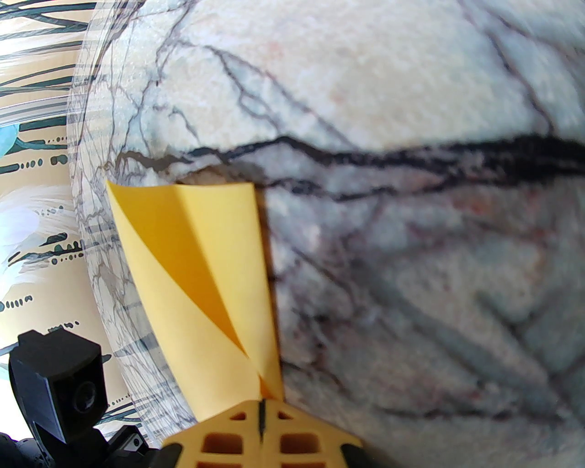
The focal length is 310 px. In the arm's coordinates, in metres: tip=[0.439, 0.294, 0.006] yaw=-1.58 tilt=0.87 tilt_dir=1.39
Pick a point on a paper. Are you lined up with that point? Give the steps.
Paper: at (192, 242)
Going straight down, the gripper lands at: (271, 389)
Error right in the picture ≈ -0.033 m
Error up in the picture ≈ 0.043 m
Picture right, in the arm's axes = (cos(yaw), sin(yaw)) = (cos(-1.58), sin(-1.58)) = (-0.009, -1.000)
Picture up, in the arm's axes = (-sin(yaw), cos(yaw)) = (1.000, -0.009)
Move = error right · picture right + error up · picture up = -0.033 · (-0.009, -1.000) + 0.043 · (1.000, -0.009) = (0.043, 0.033) m
New position = tip + move = (0.439, 0.294) + (0.043, 0.033) = (0.482, 0.327) m
Distance to move = √(0.043² + 0.033²) = 0.054 m
Lined up (within 0.02 m)? 0.054 ≥ 0.02, so no
